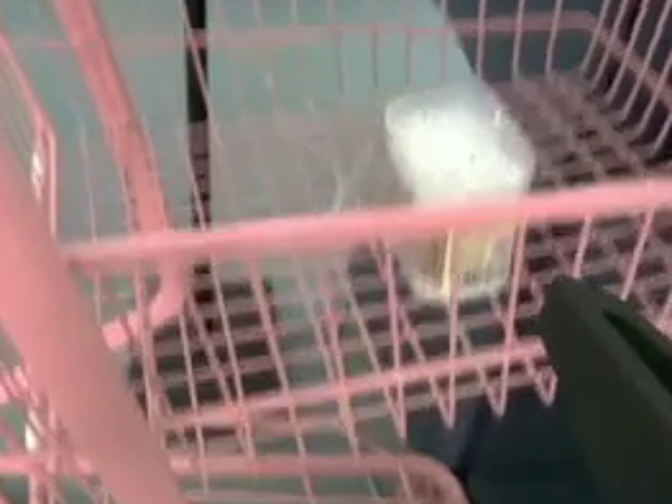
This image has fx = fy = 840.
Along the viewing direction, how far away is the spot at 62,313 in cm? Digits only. 26.1
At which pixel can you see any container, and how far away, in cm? 458,170, 44.1 cm
